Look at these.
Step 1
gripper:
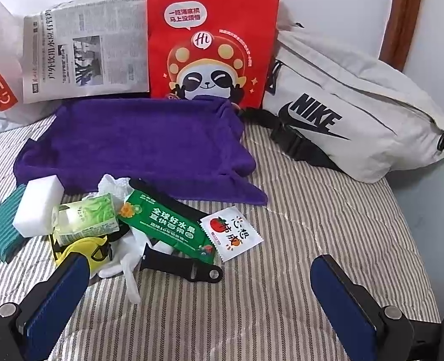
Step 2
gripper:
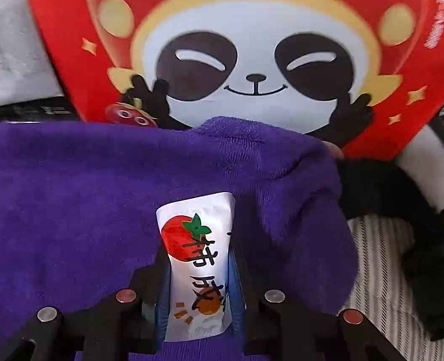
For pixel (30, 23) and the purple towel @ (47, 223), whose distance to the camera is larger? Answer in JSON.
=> {"value": "purple towel @ (47, 223)"}
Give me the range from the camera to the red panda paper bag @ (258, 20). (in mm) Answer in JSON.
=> {"value_mm": 88}
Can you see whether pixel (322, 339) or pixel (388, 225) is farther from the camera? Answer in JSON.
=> {"value": "pixel (388, 225)"}
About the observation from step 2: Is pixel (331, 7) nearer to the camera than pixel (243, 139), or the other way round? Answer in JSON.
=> {"value": "pixel (331, 7)"}
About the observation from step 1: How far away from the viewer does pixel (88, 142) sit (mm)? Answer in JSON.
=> {"value_mm": 420}
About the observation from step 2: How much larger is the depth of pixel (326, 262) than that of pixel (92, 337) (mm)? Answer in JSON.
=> {"value_mm": 56}
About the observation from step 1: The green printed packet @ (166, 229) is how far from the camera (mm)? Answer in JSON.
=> {"value_mm": 294}
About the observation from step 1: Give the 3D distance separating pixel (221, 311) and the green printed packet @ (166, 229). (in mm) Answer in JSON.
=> {"value_mm": 114}
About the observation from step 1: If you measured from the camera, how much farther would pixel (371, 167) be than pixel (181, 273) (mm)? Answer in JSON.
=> {"value_mm": 115}
